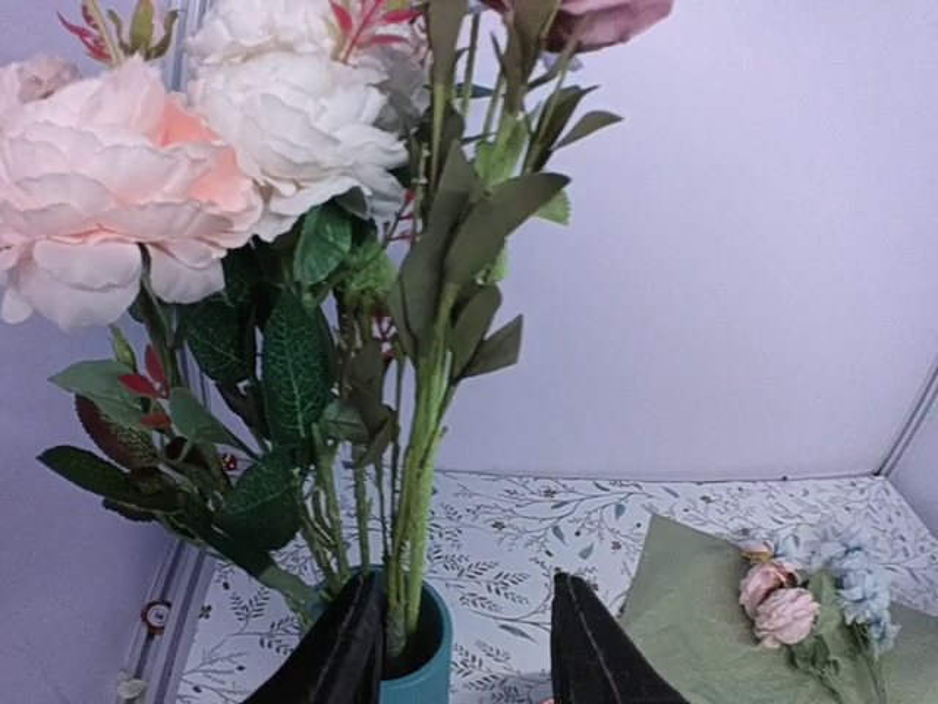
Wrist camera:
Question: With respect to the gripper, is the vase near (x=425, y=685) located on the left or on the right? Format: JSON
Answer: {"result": "left"}

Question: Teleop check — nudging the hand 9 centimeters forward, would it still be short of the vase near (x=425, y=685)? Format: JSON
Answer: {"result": false}

